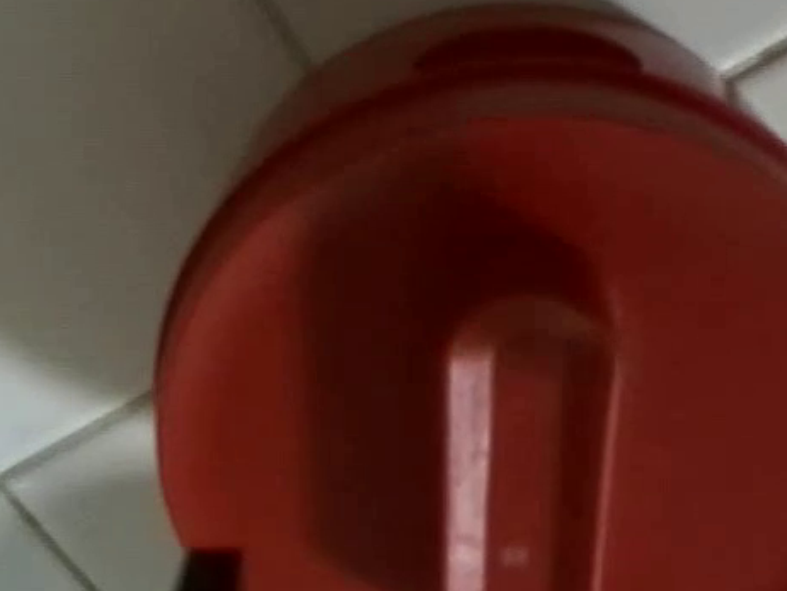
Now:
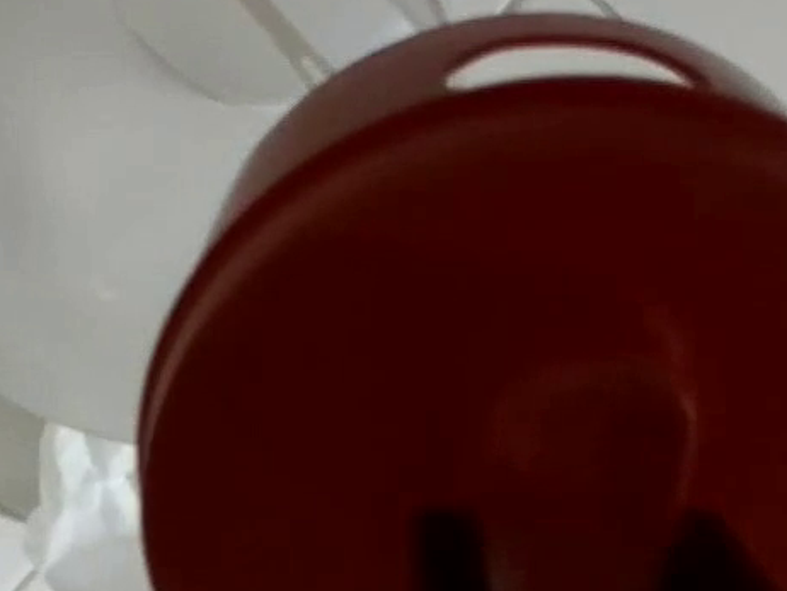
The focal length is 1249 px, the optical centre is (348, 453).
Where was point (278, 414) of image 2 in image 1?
moved
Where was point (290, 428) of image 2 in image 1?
moved
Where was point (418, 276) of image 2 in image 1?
moved
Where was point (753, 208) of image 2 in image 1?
moved
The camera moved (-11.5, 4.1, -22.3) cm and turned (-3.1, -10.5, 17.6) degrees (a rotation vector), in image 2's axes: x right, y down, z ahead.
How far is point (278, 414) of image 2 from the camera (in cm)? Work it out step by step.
Same point in image 1: it moved, so can't triangulate
Depth: about 16.0 cm
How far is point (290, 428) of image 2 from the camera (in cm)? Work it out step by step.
Same point in image 1: it moved, so can't triangulate
Depth: about 16.0 cm
